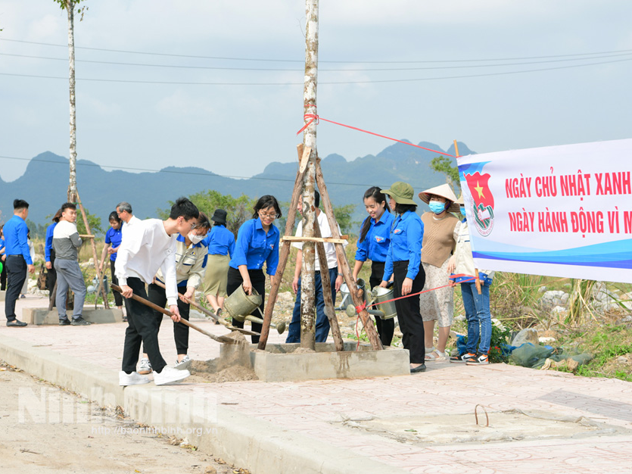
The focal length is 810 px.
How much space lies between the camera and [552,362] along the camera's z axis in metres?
8.60

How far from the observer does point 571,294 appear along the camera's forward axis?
11.1m

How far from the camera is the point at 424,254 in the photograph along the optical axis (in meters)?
9.12

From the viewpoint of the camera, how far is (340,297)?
48.3 ft

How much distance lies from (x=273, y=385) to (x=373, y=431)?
203cm

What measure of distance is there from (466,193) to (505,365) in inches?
112

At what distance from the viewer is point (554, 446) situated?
194 inches

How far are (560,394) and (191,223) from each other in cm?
355

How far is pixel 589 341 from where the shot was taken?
9.68 meters

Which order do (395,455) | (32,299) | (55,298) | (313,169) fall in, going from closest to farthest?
(395,455)
(313,169)
(55,298)
(32,299)

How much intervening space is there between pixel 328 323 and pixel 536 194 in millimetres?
3509

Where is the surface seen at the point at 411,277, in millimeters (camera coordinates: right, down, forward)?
(945, 401, 7981)

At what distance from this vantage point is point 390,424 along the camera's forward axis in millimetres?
5545

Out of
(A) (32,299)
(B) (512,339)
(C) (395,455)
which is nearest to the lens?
(C) (395,455)

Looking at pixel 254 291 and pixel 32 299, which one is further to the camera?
pixel 32 299

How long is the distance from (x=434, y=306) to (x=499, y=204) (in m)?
3.02

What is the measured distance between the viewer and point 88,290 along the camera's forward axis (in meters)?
19.8

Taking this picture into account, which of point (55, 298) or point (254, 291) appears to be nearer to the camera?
point (254, 291)

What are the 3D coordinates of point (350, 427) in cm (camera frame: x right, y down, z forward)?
(23, 128, 543)

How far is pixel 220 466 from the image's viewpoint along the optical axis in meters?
5.26

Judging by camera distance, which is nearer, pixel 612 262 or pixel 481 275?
pixel 612 262

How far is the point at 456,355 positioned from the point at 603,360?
62.8 inches

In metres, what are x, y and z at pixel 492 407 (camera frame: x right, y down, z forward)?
(1.36, 1.32, 6.21)
